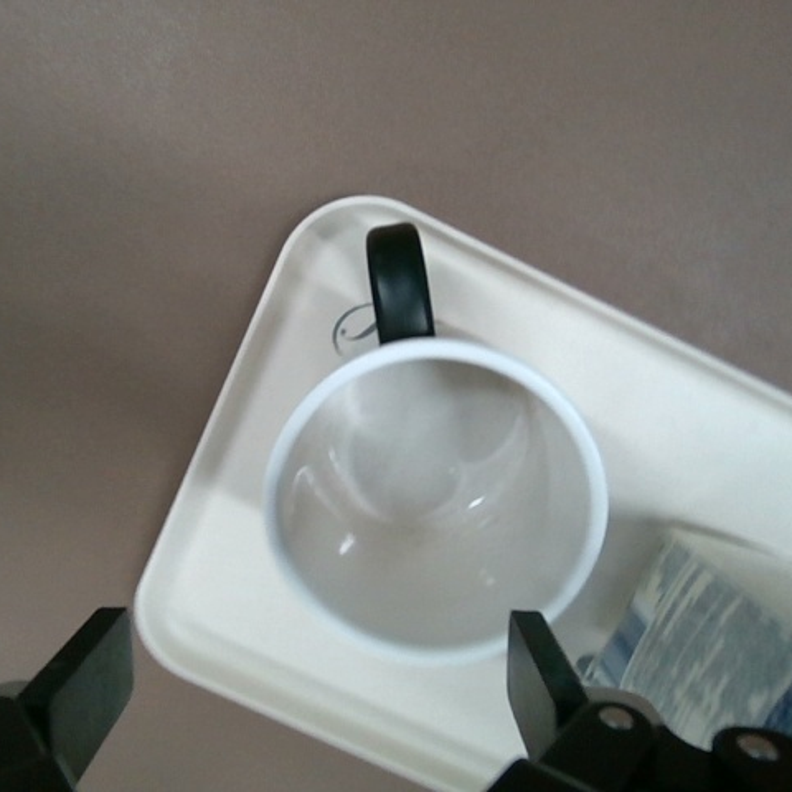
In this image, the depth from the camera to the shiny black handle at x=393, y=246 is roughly 7 inches.
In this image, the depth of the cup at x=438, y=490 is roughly 10 inches.
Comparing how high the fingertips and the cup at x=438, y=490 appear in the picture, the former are lower.
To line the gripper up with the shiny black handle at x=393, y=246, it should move 1 inch right and 4 inches up.
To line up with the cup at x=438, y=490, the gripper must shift right.
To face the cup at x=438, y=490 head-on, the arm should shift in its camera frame up.
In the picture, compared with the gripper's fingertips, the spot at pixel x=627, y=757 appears lower.
